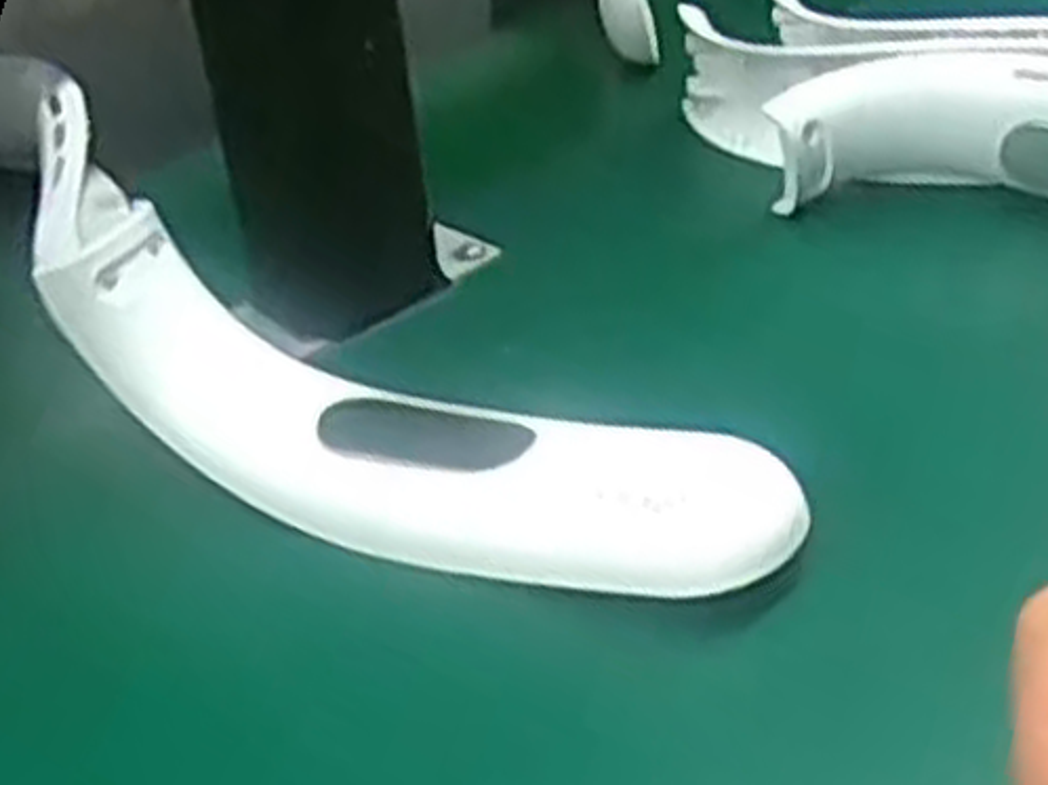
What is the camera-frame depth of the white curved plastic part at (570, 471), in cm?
40.4
